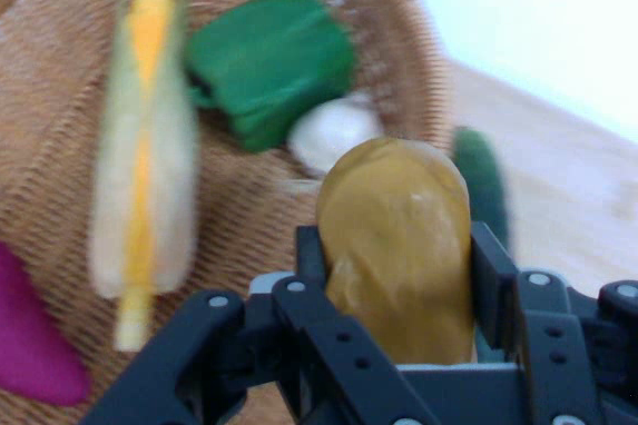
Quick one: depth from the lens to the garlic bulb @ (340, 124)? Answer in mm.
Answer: That's 343 millimeters.
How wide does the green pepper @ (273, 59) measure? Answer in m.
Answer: Around 0.077 meters across.
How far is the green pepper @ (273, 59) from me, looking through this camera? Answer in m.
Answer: Roughly 0.342 meters.
